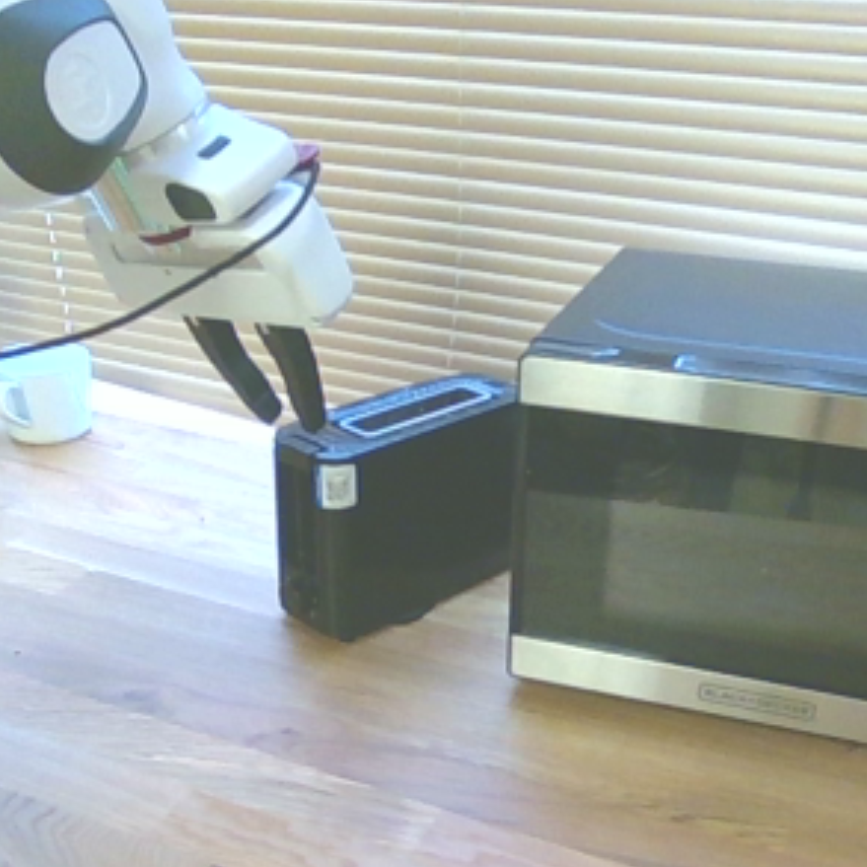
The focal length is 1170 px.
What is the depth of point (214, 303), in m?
0.73
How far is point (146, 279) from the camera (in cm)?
75.3
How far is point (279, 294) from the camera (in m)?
0.68
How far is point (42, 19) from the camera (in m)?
0.53
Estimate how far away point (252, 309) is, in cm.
71.0
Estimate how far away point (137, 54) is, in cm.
58.3
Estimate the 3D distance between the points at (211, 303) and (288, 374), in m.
0.07
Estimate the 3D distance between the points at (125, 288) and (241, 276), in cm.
12.7
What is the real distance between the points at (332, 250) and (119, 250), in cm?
16.8
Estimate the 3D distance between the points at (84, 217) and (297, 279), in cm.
17.9
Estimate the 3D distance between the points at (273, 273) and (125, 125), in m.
0.12
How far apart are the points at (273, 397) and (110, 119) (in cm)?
27.8
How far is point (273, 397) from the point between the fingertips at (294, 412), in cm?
2.6
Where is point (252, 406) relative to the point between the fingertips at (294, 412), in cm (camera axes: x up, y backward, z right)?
0.5, -0.3, -2.9
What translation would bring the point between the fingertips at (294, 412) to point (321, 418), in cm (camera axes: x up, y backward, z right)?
-0.8, 2.6, 2.2
